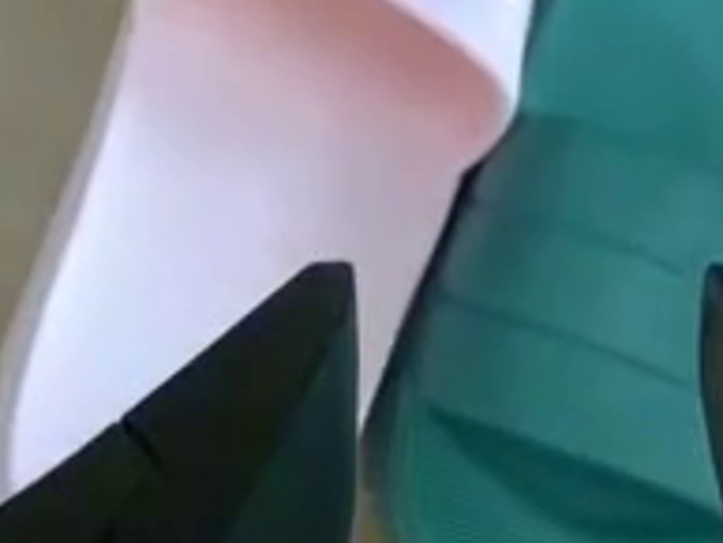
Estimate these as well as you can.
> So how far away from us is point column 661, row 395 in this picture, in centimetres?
28.0 centimetres.
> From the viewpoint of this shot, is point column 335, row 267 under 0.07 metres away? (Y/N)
N.
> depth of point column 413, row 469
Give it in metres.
0.293 metres.
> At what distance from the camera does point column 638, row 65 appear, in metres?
0.332 metres.
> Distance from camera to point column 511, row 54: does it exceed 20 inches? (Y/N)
N.
